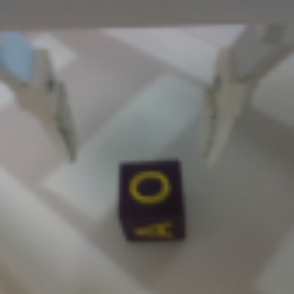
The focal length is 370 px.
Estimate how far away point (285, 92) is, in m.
0.26
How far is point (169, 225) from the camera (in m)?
0.18
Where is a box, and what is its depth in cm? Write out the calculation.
Pixel: (152, 208)
Edges: (152, 162), (152, 239)
Size in pixels = 239 - 162 = 77 px
Physical size ≈ 3.9 cm
Distance from the camera = focal length · physical size / size in pixels = 370 · 3.9 / 77 = 18.7 cm
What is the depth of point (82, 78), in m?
0.27
